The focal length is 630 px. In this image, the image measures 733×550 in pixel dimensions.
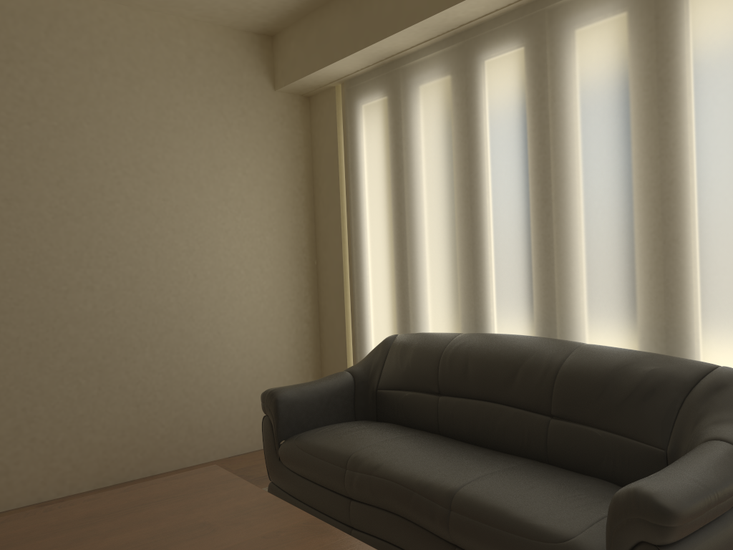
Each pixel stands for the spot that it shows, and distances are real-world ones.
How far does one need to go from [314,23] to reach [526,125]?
5.80 ft

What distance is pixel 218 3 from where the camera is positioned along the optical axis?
4042mm

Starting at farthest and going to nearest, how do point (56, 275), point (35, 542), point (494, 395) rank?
point (56, 275)
point (494, 395)
point (35, 542)

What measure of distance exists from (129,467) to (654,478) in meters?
3.23

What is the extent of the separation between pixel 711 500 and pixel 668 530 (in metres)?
0.19

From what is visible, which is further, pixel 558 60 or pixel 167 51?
pixel 167 51

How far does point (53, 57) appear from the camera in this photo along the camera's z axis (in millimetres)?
3758

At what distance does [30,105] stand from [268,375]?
231 cm

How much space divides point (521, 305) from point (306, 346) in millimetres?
1991

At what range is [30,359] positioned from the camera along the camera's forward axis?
3665 mm

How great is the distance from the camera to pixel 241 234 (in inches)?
177

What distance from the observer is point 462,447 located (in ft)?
9.37

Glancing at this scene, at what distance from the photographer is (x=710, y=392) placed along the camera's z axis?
2298mm

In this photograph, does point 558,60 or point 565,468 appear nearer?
point 565,468

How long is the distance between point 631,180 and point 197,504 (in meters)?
2.24

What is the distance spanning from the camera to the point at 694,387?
2353 millimetres

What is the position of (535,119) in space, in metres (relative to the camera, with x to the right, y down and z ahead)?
(0.86, -0.78, 3.21)

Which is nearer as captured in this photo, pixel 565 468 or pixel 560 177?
pixel 565 468

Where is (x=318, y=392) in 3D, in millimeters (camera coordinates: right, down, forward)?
(-266, 653, 3542)

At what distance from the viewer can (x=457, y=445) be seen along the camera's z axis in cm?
290

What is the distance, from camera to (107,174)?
12.9 ft

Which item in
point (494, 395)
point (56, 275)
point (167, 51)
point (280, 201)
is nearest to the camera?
point (494, 395)

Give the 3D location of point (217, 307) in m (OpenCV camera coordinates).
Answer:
(-1.03, 0.22, 4.38)
